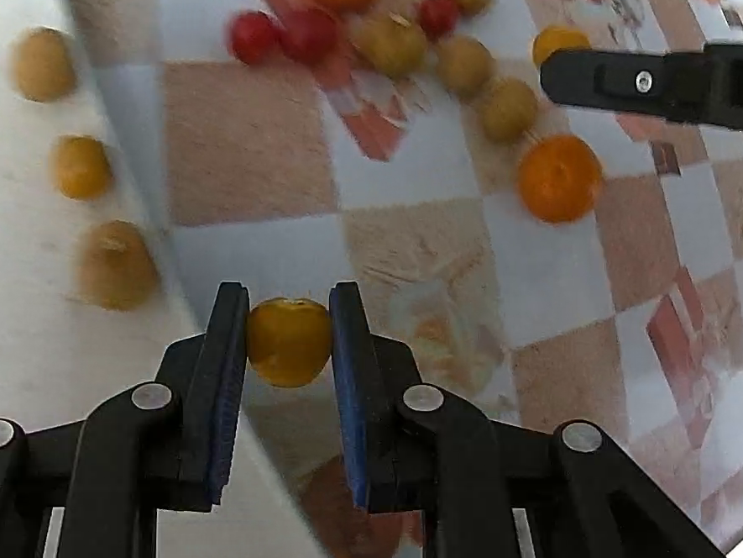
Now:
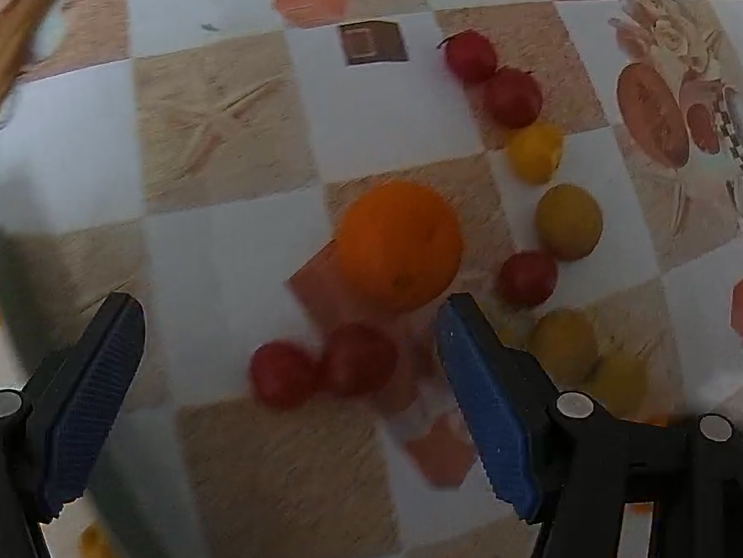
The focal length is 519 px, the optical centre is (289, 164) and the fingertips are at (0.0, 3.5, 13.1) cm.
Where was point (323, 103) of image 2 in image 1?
out of view
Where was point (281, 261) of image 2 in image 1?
out of view
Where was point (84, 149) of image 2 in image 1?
out of view
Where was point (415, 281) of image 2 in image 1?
out of view
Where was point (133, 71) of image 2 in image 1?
out of view
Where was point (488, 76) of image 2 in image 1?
out of view
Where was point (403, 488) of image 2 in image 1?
[341, 152]
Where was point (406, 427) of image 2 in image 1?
[344, 103]
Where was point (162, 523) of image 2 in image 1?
[133, 160]
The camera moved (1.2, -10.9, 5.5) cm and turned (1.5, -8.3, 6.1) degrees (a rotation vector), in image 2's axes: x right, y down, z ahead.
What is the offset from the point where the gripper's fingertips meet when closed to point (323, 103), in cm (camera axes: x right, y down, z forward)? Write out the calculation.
Match in image 1: out of view, so can't triangulate
Depth by eye ≈ 19.1 cm
Right of the camera = (x − centre x) × depth ÷ focal length = (323 − 289) × 19.1 ÷ 519 = 1.3 cm
Down from the camera = (y − centre y) × depth ÷ focal length = (103 − 164) × 19.1 ÷ 519 = -2.2 cm
From the fingertips = (right, down, depth) − fingertips = (1.3, -2.2, 19.1) − (0.0, 3.5, 13.1) = (1.3, -5.7, 6.0) cm
If I closed now, would that point be between the fingertips? no
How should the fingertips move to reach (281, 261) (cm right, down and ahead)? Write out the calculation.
Match in image 1: out of view, so can't triangulate
Depth by eye ≈ 17.0 cm
Right of the camera = (x − centre x) × depth ÷ focal length = (281 − 289) × 17.0 ÷ 519 = -0.3 cm
Down from the camera = (y − centre y) × depth ÷ focal length = (261 − 164) × 17.0 ÷ 519 = 3.2 cm
From the fingertips = (right, down, depth) − fingertips = (-0.3, 3.2, 17.0) − (0.0, 3.5, 13.1) = (-0.3, -0.3, 3.9) cm
If I closed now, would that point be between the fingertips? no
